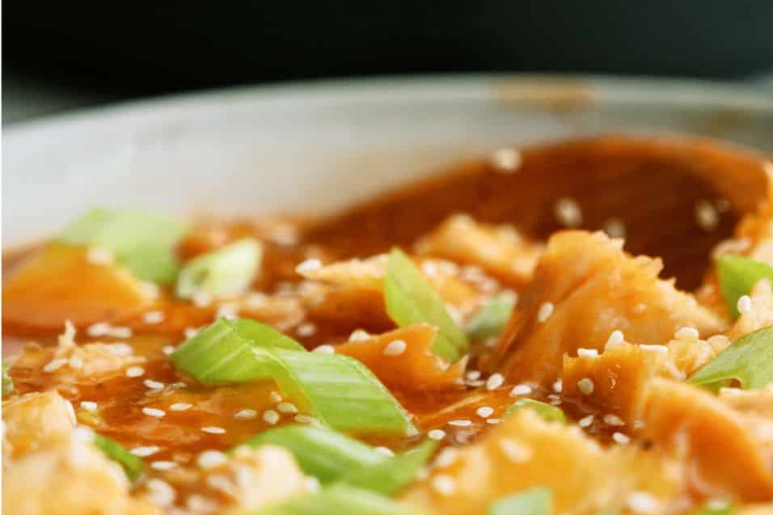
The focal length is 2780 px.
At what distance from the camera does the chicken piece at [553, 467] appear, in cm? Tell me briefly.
42.4 cm.
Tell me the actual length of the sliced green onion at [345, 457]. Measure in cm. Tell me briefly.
2.7 cm.
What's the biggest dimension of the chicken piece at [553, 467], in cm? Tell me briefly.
4.2 cm.
